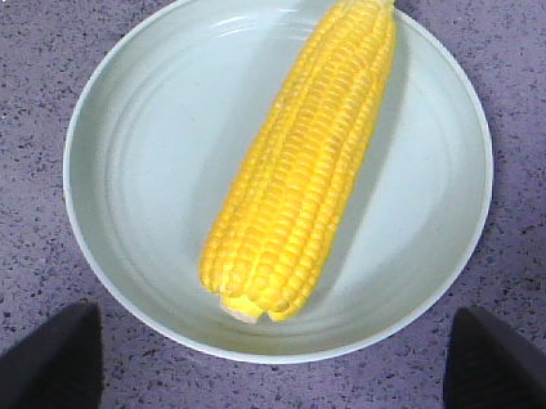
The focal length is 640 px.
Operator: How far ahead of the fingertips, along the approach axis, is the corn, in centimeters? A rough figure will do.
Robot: 13
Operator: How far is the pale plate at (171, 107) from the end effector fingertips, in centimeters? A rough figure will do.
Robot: 22
